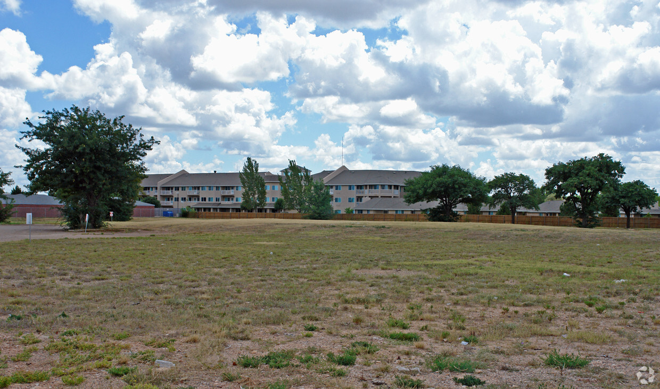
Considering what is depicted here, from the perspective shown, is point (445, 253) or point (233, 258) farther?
point (445, 253)

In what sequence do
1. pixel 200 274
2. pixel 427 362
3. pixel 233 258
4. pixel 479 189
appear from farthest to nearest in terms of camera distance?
1. pixel 479 189
2. pixel 233 258
3. pixel 200 274
4. pixel 427 362

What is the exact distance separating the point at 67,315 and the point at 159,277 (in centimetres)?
540

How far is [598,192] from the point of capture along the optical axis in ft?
227

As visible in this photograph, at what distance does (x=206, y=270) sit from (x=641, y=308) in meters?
12.6

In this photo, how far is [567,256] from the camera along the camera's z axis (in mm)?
22375

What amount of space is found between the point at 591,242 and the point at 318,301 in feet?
92.8

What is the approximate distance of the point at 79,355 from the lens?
22.0ft

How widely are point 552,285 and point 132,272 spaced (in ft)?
42.1

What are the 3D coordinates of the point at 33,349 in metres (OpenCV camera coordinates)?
(-4.27, 2.24, 6.93)

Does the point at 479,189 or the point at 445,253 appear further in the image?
the point at 479,189

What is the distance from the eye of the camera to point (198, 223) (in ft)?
185

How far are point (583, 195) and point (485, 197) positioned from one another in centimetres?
1353

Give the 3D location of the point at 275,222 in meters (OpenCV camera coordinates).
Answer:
(-6.44, 3.33, 56.84)

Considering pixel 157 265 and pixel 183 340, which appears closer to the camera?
pixel 183 340

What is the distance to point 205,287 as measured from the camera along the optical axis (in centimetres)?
1288

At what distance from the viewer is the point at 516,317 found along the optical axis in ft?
31.6

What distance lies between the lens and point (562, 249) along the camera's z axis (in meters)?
27.1

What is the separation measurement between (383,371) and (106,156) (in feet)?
137

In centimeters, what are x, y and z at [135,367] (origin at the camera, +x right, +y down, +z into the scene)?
(-251, 224, 623)

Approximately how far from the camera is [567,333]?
27.1 ft

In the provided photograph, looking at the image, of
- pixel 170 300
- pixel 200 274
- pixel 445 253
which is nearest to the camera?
pixel 170 300

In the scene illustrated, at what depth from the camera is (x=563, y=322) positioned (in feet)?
30.1
